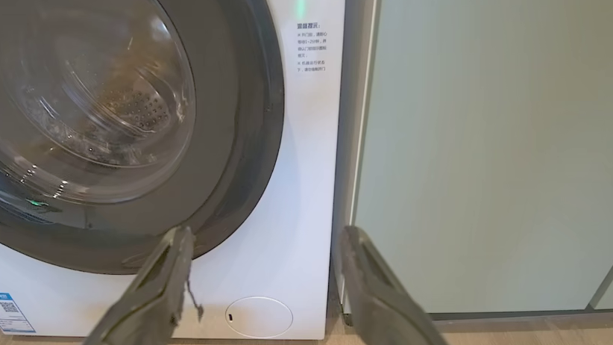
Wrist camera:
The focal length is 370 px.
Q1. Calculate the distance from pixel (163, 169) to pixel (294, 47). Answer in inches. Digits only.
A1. 8.6

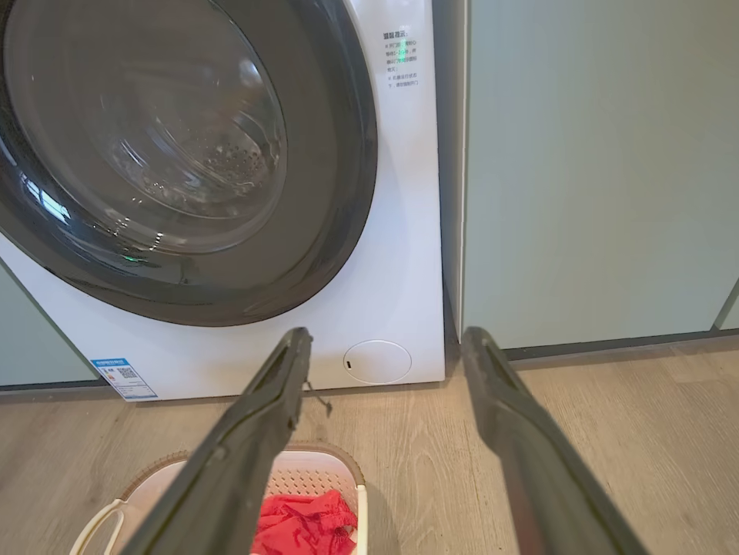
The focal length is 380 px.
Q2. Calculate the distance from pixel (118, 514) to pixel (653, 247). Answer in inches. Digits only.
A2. 30.6

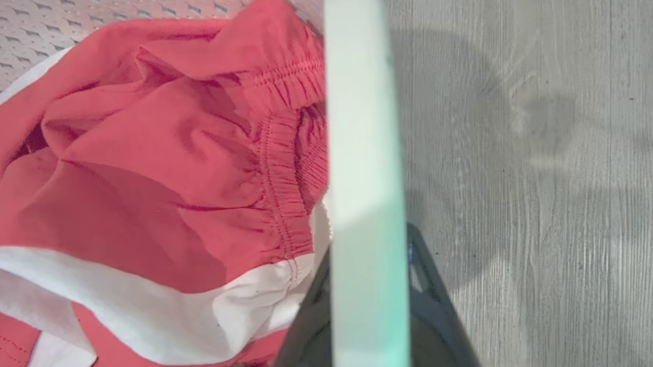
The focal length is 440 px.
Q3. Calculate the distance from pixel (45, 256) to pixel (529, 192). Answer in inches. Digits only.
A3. 14.6

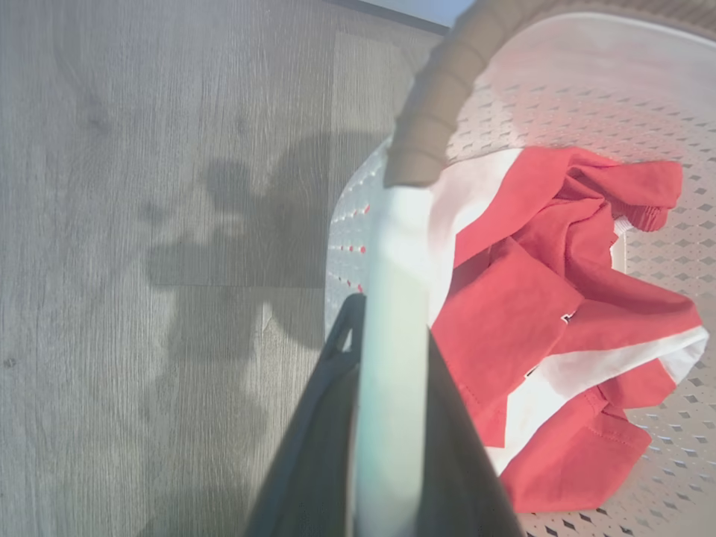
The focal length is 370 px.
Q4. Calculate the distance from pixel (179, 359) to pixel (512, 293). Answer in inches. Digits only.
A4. 14.3

